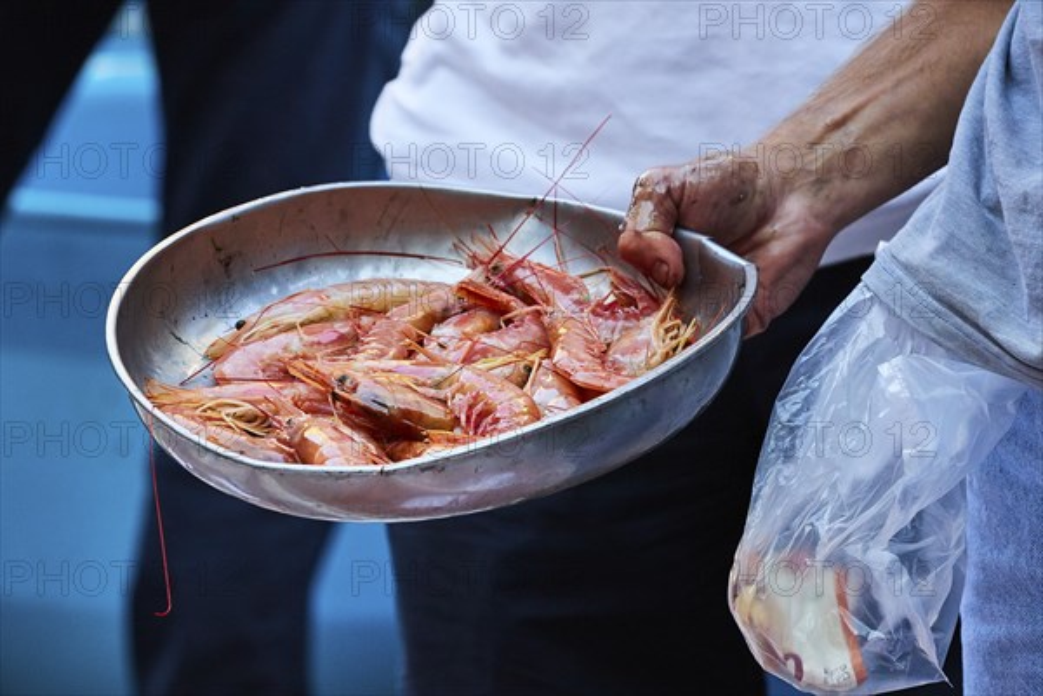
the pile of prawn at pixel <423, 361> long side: 9.9 inches
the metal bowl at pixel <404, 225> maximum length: 11.5 inches
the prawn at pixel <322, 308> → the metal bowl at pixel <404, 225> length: 2.8 inches
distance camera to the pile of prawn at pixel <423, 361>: 41.4 inches
